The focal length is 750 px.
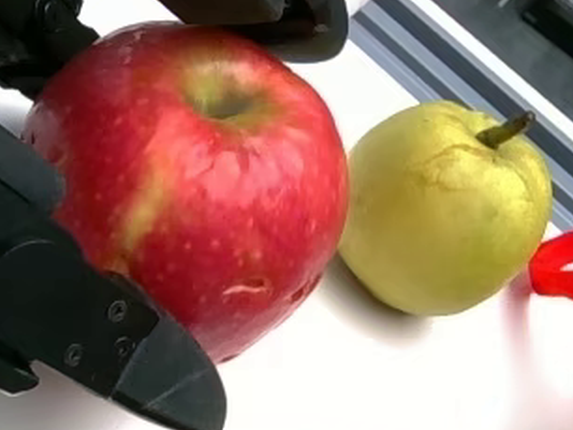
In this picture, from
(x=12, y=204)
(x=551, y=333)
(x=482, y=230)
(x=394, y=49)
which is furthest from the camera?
(x=394, y=49)

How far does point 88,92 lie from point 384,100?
0.722 feet

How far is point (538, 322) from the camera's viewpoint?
0.277m

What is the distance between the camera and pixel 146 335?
0.353 feet

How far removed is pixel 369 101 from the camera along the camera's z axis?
1.046 ft

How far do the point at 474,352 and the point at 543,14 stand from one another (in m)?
2.699

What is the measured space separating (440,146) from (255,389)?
7.9 centimetres

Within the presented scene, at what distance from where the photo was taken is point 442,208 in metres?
0.198

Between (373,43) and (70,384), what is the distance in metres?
0.263

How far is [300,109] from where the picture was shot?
0.137m

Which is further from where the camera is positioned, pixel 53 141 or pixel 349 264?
pixel 349 264

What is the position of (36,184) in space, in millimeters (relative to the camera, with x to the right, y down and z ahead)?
(-34, -4, 98)

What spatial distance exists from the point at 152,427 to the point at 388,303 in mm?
88

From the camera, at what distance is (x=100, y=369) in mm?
103

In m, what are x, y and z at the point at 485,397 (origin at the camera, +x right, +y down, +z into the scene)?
(0.058, 0.053, 0.233)

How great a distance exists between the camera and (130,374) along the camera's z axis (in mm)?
106

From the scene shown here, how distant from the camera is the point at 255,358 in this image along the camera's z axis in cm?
19.1

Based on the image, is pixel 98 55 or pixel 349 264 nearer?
pixel 98 55

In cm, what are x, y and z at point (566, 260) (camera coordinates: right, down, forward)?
(9.9, 1.5, 28.0)

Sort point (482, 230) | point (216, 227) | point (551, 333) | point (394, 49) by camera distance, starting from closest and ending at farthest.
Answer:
point (216, 227)
point (482, 230)
point (551, 333)
point (394, 49)

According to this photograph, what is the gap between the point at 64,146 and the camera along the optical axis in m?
0.122

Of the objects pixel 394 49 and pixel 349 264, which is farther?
pixel 394 49

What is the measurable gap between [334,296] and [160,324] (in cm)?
12.0
